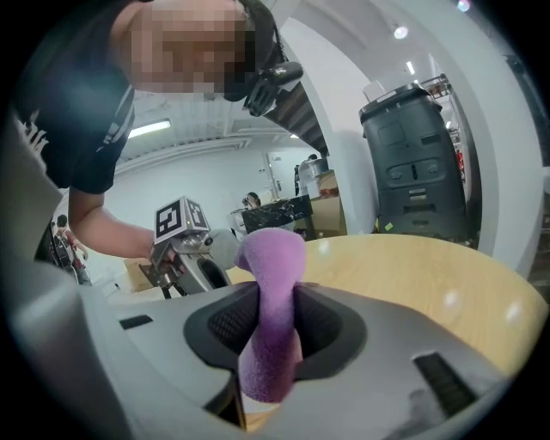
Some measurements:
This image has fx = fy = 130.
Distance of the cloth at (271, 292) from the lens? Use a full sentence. Relative to the camera, the cloth at (271, 292) sits at a depth of 9.5 centimetres.
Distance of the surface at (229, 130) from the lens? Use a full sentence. Relative to the camera, the surface at (229, 130) sits at a depth of 231.2 centimetres.
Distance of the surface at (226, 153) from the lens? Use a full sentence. Relative to the camera, the surface at (226, 153) sits at a depth of 298.8 centimetres.
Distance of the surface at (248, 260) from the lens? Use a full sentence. Relative to the camera, the surface at (248, 260) sits at a depth of 10.6 centimetres.
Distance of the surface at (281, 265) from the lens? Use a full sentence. Relative to the camera, the surface at (281, 265) sits at a depth of 9.9 centimetres.
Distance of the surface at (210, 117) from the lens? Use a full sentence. Relative to the camera, the surface at (210, 117) sits at a depth of 200.0 centimetres.
